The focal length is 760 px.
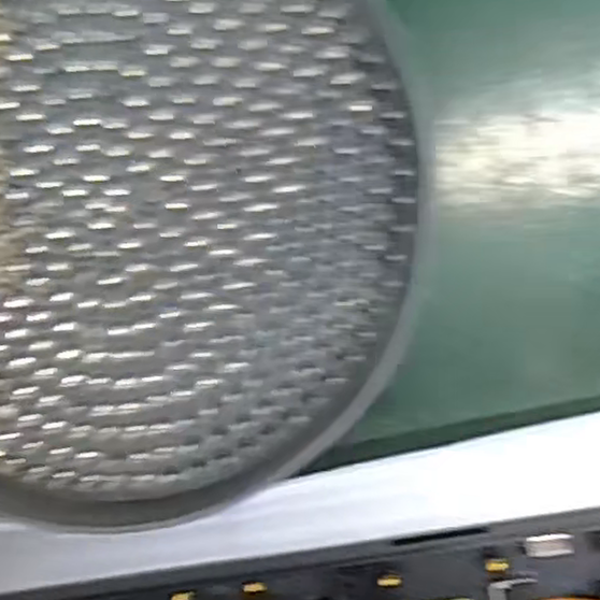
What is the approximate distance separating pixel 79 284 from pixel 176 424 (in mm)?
32

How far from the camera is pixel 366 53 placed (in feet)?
0.432

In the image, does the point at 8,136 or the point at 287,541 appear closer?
the point at 8,136

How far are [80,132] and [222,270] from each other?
3.5 centimetres

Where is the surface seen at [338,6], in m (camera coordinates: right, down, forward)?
(0.006, -0.051, 0.131)

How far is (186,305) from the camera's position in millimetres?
137

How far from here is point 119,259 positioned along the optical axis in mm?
135

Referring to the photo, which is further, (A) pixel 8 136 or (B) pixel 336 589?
(B) pixel 336 589

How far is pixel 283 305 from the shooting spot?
139 millimetres

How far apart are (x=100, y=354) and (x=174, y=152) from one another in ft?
0.129

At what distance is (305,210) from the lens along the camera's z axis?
0.447ft

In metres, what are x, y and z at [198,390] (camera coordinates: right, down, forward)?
(-0.019, 0.017, 0.140)

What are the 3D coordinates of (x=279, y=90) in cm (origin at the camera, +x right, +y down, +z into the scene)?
(-0.4, -3.7, 13.2)

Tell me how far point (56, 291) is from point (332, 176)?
54mm

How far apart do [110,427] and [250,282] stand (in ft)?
0.125

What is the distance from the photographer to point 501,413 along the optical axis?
149 mm

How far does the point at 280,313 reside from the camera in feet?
0.457

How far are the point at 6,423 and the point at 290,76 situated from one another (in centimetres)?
8.2

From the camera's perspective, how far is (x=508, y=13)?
0.781 meters

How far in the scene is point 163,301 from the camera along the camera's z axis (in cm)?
13.8
